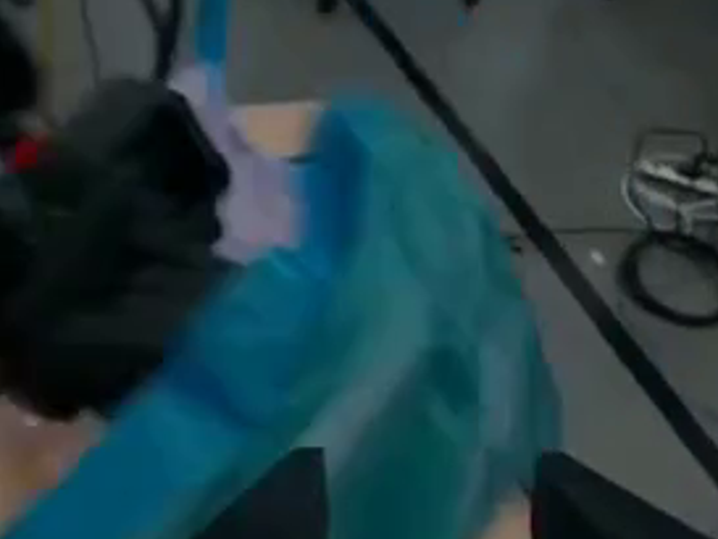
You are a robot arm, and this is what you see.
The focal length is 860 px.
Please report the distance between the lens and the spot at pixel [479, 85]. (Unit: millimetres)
Its depth is about 2711 mm.
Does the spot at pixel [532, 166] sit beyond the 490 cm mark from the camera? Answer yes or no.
No
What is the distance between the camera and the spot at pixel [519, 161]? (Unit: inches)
Around 97.4 in.
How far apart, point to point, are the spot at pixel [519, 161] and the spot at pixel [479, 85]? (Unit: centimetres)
Just about 36.9 cm.
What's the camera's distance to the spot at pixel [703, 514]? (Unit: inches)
Its depth is about 68.4 in.
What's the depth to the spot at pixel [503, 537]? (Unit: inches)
It's 27.0 in away.
